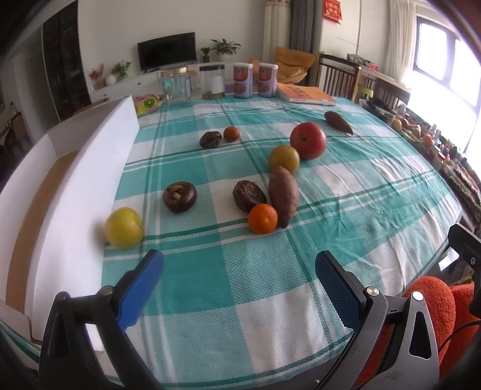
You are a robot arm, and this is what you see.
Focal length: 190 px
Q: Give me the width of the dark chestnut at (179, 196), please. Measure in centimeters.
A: Approximately 4.3 centimetres.
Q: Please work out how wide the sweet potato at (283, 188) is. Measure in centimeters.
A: Looks like 3.7 centimetres.
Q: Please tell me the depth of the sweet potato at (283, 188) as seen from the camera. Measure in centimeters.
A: Estimated at 22.0 centimetres.
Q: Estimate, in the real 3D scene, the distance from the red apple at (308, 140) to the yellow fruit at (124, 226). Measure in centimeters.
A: Roughly 29.1 centimetres.
